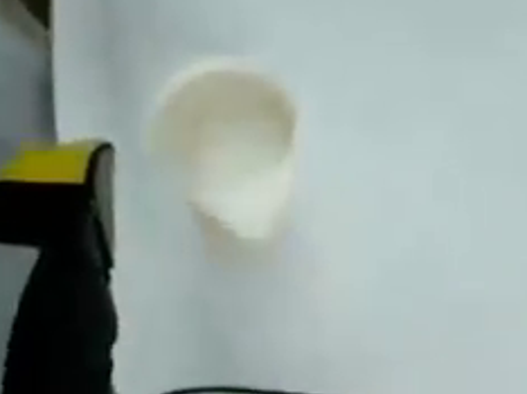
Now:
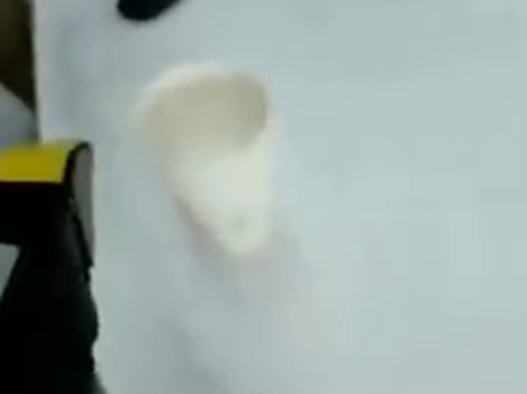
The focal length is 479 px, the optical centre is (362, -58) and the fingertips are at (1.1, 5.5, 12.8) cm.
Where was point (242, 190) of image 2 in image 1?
[257, 196]
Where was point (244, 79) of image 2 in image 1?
[266, 84]
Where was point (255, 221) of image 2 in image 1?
[269, 209]
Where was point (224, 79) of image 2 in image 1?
[245, 81]
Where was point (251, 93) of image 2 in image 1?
[272, 99]
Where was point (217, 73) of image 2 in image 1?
[238, 71]
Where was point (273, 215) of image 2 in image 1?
[288, 202]
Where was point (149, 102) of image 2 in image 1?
[168, 94]
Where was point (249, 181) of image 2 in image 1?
[267, 185]
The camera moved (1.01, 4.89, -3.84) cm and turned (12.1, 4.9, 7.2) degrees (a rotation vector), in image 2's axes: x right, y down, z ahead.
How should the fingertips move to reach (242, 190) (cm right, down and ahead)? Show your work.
Same point in image 1: (257, 196)
Lens distortion: noticeable, but triangulation still works here
Without the rotation = (257, 196) rotated by (-12.1, -4.9, -7.2) degrees = (239, 369)
Shift in y = 369 - 190 = 179 px
Pixels from centre = 369 - (-58) = 427 px
Depth = (focal length * move down - pixels from centre * move ahead) / shift = (479 * 4.89 - 427 * (-3.84)) / 179 = (2342.31 - (-1639.68)) / 179 = 3981.99 / 179 = 22.2 cm
Right of the camera ≈ -6.3 cm
Down from the camera ≈ 13.0 cm
From the fingertips = (right, down, depth) - fingertips = (-6.3, 13.0, 22.2) - (1.1, 5.5, 12.8) = (-7.4, 7.5, 9.4) cm
Between the fingers? no
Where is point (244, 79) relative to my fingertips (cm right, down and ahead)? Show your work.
Same point in image 1: (266, 84)
Lens distortion: small
Without the rotation = (266, 84) rotated by (-12.1, -4.9, -7.2) degrees = (239, 223)
Shift in y = 223 - 79 = 144 px
Pixels from centre = 223 - (-58) = 281 px
Depth = (focal length * move down - pixels from centre * move ahead) / shift = (479 * 4.89 - 281 * (-3.84)) / 144 = (2342.31 - (-1079.04)) / 144 = 3421.35 / 144 = 23.8 cm
Right of the camera ≈ -6.2 cm
Down from the camera ≈ 7.2 cm
From the fingertips = (right, down, depth) - fingertips = (-6.2, 7.2, 23.8) - (1.1, 5.5, 12.8) = (-7.3, 1.7, 11.0) cm
Between the fingers? no
